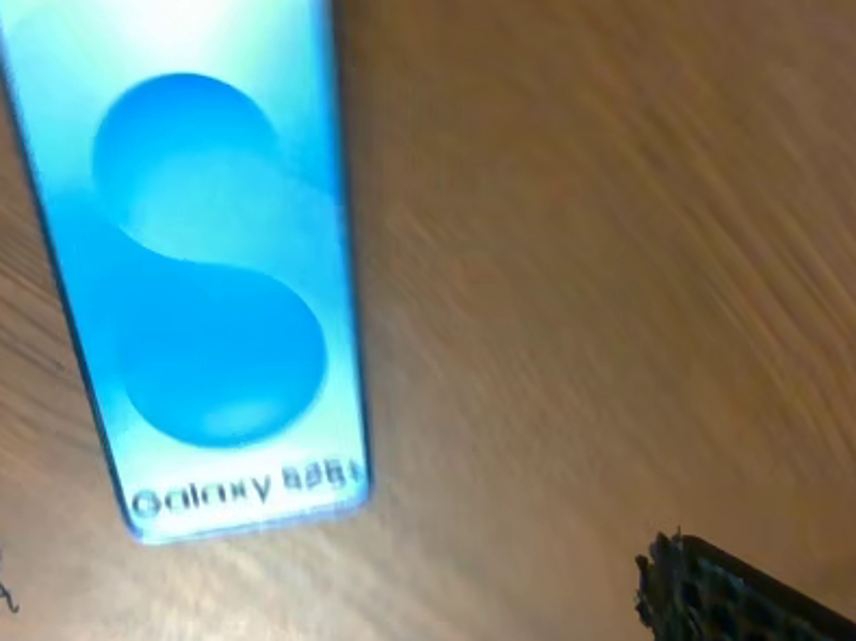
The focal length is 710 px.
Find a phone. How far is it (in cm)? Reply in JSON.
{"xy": [167, 50], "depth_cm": 15.4}
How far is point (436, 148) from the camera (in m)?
0.187
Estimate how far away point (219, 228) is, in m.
0.172
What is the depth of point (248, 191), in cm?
16.9
